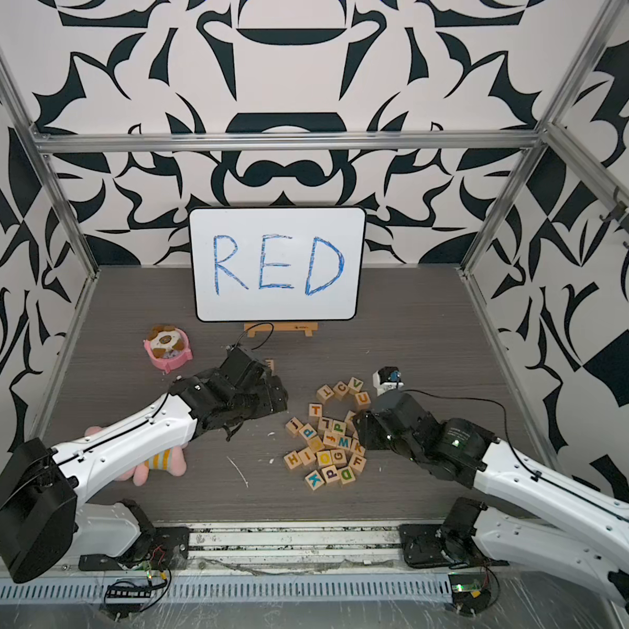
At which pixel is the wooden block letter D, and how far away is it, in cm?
(346, 476), 81.5 cm
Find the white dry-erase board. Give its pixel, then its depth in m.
(248, 263), 0.971 m
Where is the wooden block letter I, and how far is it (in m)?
(306, 456), 0.842 m
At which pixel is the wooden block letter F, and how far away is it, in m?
(357, 463), 0.833 m
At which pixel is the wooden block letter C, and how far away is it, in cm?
(340, 389), 93.7 cm
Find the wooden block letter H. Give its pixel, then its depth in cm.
(293, 458), 84.0 cm
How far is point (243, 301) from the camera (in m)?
1.005
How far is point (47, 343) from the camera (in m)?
1.031
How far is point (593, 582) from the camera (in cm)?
49.9
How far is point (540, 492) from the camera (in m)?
0.485
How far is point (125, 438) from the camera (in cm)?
48.9
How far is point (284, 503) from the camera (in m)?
0.818
